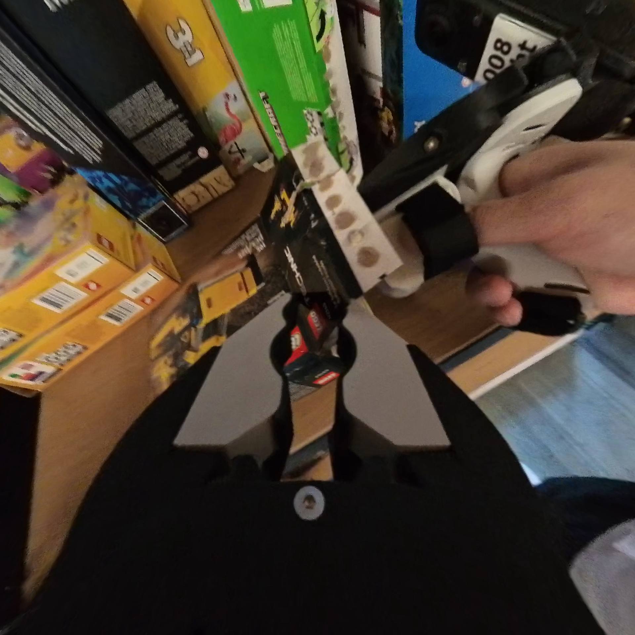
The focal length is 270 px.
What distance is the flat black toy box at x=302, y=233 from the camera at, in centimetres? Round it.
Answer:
It's about 14 cm away.
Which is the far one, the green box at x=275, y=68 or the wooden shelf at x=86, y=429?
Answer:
It would be the wooden shelf.
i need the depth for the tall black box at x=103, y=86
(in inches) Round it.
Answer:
9 in, roughly.
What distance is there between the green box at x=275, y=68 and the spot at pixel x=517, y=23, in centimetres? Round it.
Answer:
Looks like 17 cm.
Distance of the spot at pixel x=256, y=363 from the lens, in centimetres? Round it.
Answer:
Depth: 9 cm.
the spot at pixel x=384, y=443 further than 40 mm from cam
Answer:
yes
